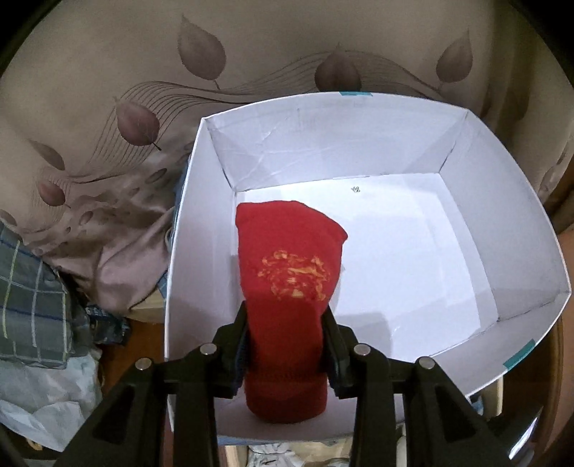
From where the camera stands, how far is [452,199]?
0.225 meters

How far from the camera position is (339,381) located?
6.7 centimetres

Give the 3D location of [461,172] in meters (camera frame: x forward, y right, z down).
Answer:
(0.199, 0.224, -0.093)

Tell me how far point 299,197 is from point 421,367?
8.36 inches

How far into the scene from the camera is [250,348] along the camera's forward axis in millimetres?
92

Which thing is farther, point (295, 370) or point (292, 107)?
point (292, 107)

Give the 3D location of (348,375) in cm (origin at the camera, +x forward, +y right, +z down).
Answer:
(6.9, 2.4, 4.8)

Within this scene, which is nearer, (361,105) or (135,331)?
(361,105)

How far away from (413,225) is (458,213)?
0.267ft

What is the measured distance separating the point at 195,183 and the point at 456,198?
299mm

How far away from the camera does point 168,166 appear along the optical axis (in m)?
0.333

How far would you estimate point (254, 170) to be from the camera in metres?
0.228

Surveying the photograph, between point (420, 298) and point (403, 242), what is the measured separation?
62 millimetres

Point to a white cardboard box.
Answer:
(484, 172)

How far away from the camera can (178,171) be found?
1.161 feet

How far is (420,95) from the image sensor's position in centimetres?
19.9

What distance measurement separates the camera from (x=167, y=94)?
20.6cm

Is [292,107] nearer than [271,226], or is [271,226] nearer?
[271,226]
